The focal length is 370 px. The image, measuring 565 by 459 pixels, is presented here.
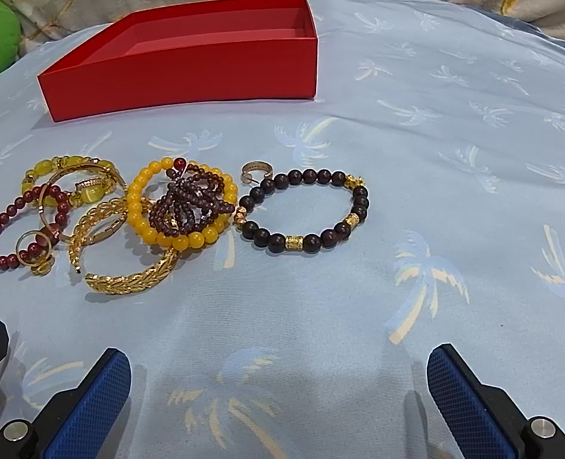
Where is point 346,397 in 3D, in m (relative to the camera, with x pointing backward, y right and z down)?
(-0.116, 0.022, 0.057)

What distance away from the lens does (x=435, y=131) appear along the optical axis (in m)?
0.242

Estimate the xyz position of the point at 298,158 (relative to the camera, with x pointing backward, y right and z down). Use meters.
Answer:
(-0.217, 0.010, -0.042)

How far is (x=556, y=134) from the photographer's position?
257mm

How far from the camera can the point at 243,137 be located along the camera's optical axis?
234mm

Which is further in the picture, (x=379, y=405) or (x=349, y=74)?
(x=349, y=74)

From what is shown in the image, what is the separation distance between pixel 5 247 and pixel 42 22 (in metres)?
0.667

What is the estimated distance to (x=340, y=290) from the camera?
0.149 m

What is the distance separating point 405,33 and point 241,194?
38.2 cm

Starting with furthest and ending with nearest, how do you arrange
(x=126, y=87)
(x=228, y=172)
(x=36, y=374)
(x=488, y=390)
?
(x=126, y=87) → (x=228, y=172) → (x=36, y=374) → (x=488, y=390)

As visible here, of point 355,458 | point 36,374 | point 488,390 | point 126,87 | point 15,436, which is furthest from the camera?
point 126,87

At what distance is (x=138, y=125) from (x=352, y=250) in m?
0.191

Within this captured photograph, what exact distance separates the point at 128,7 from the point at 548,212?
716mm

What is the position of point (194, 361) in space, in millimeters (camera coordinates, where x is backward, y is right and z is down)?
(-129, -33, 49)

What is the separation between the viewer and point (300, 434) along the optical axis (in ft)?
0.353

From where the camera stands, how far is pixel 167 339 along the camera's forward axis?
135 mm

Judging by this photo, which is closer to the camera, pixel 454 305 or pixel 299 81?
pixel 454 305

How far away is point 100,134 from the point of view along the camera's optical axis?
0.836 ft

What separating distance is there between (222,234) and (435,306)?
4.01 inches

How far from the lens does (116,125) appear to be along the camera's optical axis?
0.262 m

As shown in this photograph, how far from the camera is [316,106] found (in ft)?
0.882

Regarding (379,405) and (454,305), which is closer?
(379,405)

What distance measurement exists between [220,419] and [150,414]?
0.026m
